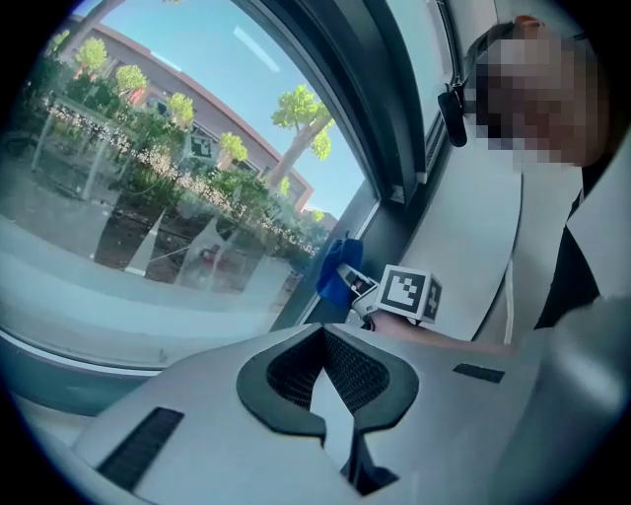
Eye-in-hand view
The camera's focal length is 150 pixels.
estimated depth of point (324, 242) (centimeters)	41.3
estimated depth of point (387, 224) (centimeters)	37.8
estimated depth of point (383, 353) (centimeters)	6.4
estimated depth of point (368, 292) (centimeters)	21.6
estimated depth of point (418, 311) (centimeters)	15.7
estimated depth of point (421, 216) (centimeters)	34.0
